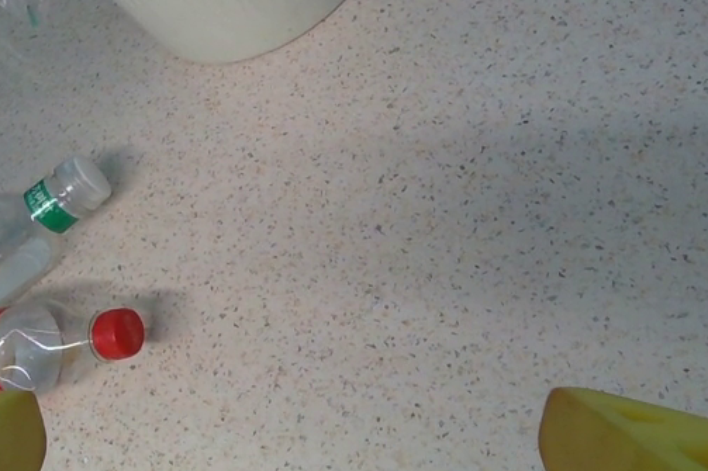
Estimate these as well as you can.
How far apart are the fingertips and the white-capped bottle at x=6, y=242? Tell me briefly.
Something like 34.8 cm.
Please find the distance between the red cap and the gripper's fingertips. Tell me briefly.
25.1 cm, roughly.
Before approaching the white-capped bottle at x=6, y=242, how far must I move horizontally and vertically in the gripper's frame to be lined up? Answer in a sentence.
It's 19.5 cm left and 11.5 cm down in the gripper's frame.
